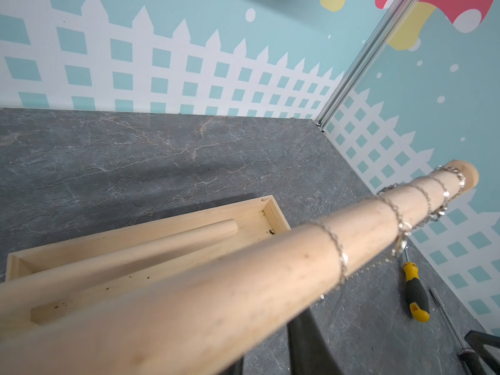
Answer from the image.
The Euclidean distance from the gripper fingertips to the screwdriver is 43.3 centimeters.
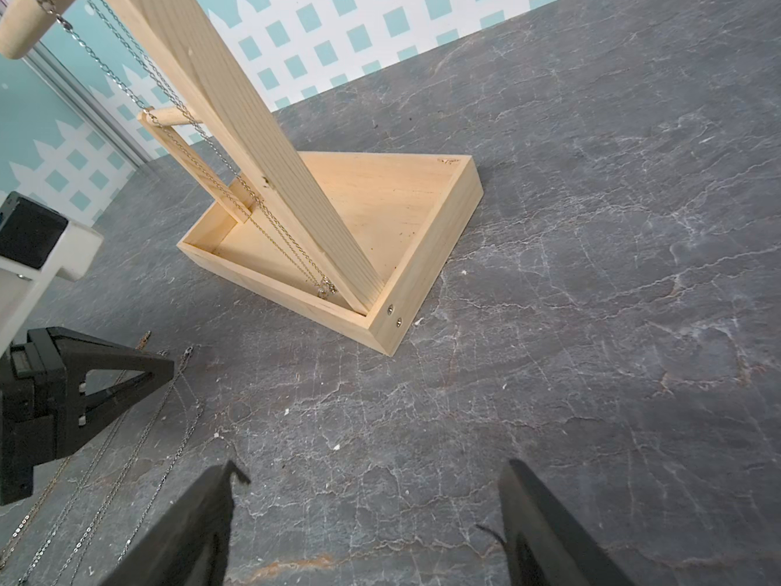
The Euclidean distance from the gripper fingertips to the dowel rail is 27.5 centimeters.
